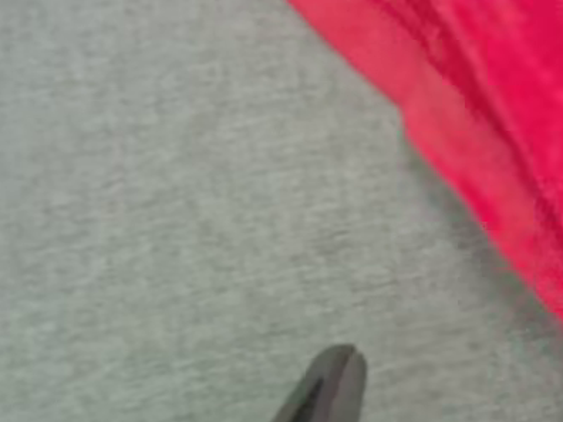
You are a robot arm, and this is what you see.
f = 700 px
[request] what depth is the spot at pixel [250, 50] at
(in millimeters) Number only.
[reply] 158
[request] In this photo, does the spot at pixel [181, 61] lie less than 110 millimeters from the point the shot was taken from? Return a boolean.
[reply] false
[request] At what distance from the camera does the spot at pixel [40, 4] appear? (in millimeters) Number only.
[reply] 168
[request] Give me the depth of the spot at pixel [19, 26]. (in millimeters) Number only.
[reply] 167
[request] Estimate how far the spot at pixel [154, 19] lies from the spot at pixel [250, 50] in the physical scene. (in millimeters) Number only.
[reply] 23
